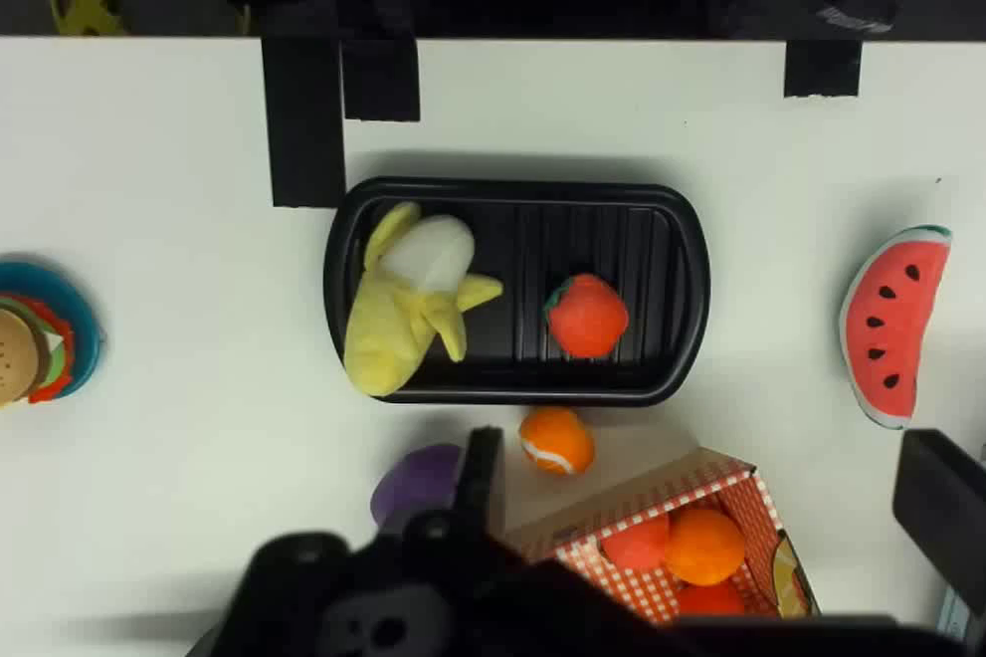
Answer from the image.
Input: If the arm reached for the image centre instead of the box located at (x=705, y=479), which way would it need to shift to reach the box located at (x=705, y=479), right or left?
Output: right
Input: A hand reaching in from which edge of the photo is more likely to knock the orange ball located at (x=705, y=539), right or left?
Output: right
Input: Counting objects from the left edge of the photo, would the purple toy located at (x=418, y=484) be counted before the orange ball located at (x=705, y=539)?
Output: yes
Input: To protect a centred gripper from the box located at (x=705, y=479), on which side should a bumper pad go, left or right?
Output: right
